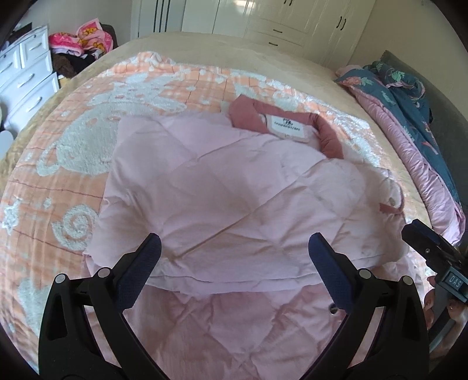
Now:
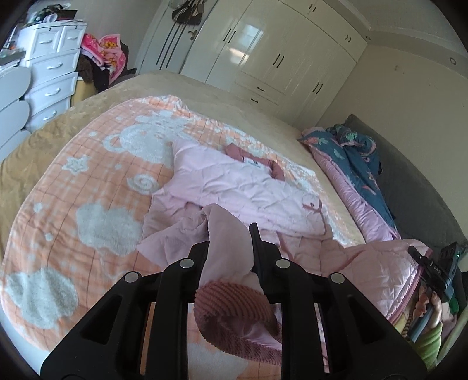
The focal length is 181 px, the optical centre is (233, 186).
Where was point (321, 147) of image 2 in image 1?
[366, 88]
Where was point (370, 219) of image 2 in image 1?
[437, 192]
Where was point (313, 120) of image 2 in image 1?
[343, 60]
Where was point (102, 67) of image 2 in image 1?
[84, 55]
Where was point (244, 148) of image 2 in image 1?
[266, 99]
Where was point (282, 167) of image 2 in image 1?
[329, 121]
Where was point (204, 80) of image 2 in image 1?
[210, 33]
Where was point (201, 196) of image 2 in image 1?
hidden
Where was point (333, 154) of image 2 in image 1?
[382, 97]
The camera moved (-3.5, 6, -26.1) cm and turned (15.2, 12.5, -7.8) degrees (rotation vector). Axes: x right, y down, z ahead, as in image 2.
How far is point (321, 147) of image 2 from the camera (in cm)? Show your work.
Same point in image 1: (366, 88)
Lens distortion: too large to triangulate
Depth ≈ 122.6 cm
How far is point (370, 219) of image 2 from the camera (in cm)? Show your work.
Same point in image 1: (437, 192)
Lens distortion: too large to triangulate
Depth ≈ 74.4 cm
